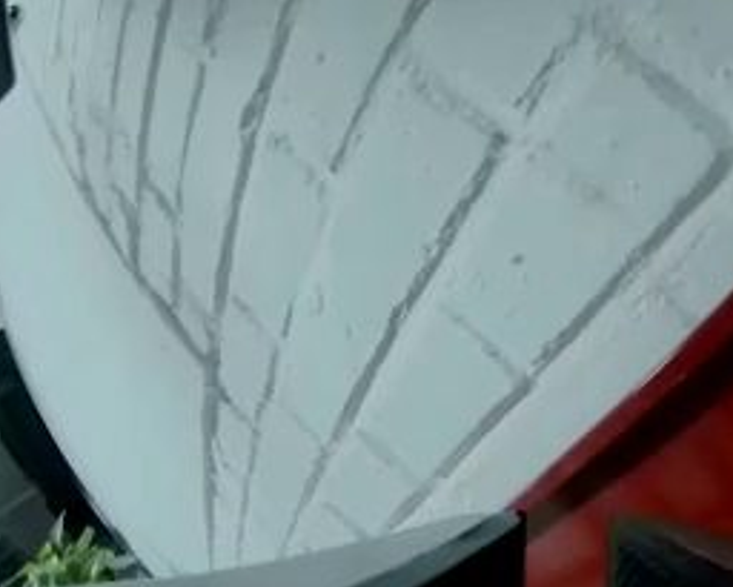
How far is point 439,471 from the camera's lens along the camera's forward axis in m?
0.237

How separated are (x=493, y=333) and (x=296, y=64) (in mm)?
154

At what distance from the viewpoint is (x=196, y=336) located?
38.1cm

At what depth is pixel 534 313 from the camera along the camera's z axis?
0.527 ft

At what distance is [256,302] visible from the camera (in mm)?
295

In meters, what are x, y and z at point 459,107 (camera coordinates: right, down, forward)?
(0.030, -0.069, 0.154)

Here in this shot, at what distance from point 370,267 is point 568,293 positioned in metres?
0.097

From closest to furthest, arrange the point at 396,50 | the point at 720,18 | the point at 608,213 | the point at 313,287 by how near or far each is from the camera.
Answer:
the point at 720,18 → the point at 608,213 → the point at 396,50 → the point at 313,287

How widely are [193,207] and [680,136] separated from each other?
29.4 cm

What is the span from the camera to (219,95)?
254 millimetres

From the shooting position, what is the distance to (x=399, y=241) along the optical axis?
0.195 metres

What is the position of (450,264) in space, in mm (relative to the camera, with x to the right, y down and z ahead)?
(34, -12, 180)

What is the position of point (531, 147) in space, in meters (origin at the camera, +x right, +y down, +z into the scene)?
(0.053, -0.052, 0.139)

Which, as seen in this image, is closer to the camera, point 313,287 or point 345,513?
point 313,287

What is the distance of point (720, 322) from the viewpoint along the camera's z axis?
0.360ft

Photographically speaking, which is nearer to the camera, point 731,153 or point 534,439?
point 731,153

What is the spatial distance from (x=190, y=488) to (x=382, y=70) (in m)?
0.608

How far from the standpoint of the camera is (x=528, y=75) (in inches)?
5.19

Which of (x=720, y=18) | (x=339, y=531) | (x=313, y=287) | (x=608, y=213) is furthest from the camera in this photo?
(x=339, y=531)

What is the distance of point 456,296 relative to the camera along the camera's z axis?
0.184 meters

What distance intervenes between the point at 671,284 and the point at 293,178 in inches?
7.25

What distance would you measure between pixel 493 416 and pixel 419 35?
0.166m
